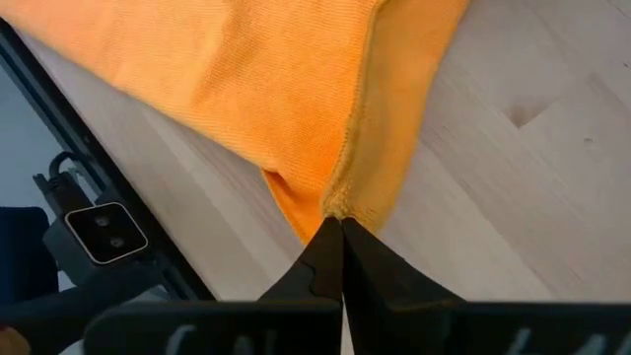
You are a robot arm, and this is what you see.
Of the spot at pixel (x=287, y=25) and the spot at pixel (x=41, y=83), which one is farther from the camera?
the spot at pixel (x=41, y=83)
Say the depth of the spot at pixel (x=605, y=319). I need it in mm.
36 mm
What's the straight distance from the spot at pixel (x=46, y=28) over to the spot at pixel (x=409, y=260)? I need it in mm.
330 mm
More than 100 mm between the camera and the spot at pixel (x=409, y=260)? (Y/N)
Y
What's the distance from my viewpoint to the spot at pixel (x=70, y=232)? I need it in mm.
202 mm
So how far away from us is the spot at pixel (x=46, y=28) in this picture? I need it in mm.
254 mm
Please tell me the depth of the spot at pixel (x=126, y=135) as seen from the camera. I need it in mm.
253 mm
